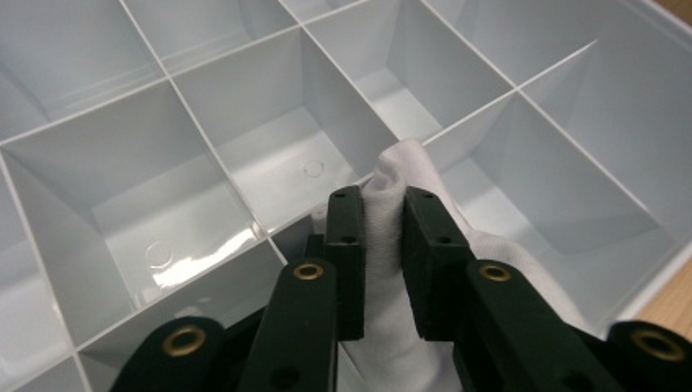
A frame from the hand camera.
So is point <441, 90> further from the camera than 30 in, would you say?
no
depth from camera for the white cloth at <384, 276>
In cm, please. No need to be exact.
10
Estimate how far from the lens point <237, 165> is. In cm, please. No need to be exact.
26
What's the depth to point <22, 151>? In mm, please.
180
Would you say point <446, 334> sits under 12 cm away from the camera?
yes
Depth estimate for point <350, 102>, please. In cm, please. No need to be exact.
22
